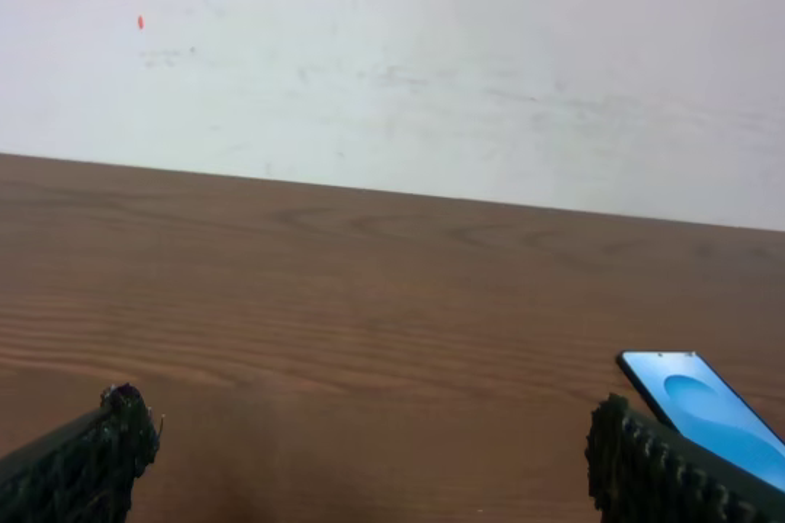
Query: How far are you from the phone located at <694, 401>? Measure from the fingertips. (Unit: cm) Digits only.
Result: 34.2
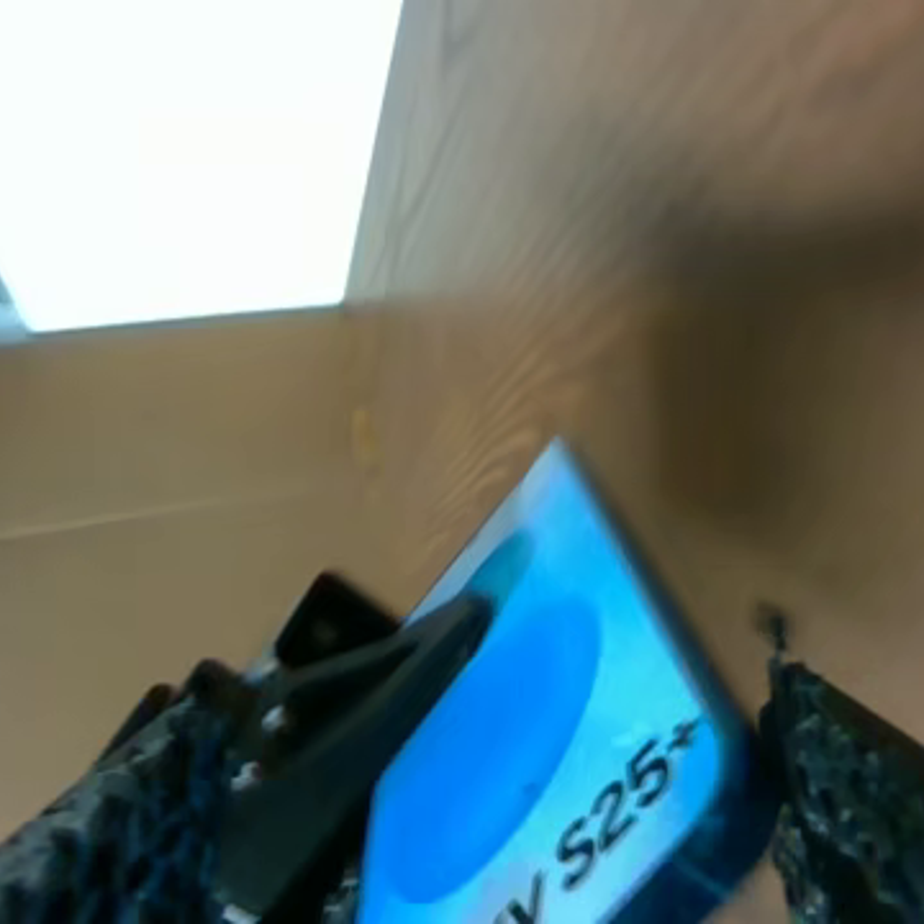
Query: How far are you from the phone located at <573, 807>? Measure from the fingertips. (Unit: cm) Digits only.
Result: 1.6
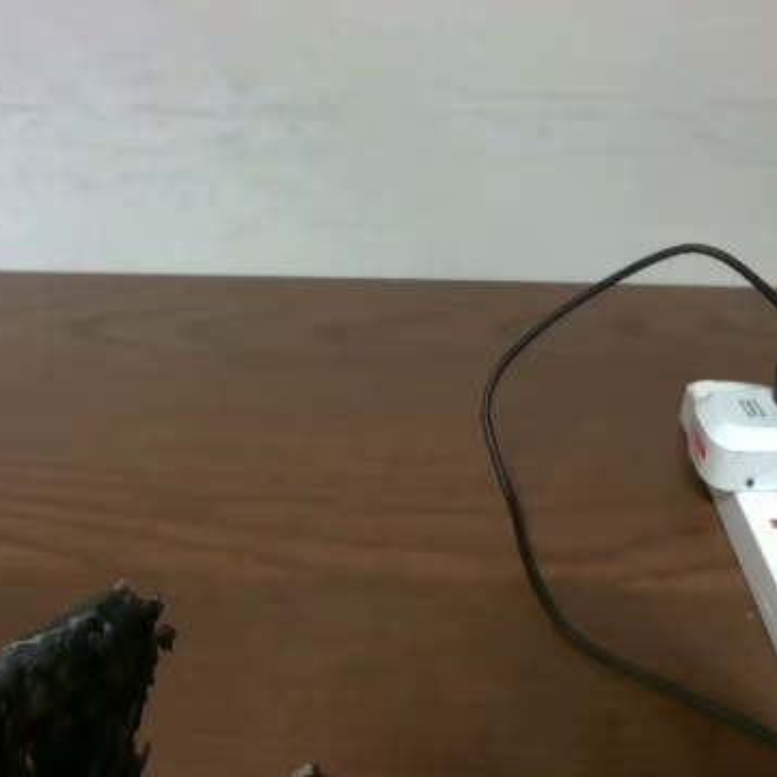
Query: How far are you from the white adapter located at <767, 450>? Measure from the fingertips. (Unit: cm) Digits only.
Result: 27.1
